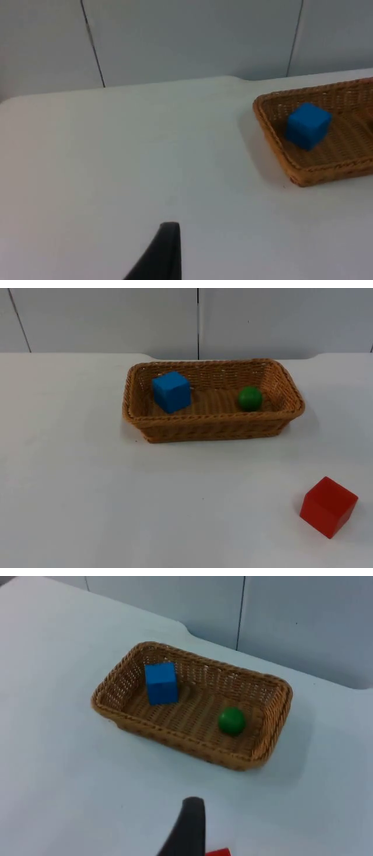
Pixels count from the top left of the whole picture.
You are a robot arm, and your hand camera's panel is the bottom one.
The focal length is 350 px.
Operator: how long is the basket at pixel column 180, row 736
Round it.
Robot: Around 29cm
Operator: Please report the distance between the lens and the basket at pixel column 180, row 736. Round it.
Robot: Around 51cm
